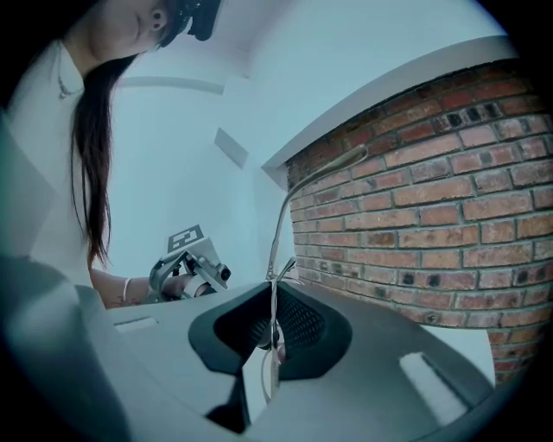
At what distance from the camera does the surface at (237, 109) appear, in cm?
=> 68.4 cm
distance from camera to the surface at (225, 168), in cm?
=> 65.5 cm
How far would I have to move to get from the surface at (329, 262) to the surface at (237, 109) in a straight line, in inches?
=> 40.8 in
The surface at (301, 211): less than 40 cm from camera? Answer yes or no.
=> no
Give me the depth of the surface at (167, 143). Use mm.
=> 511 mm
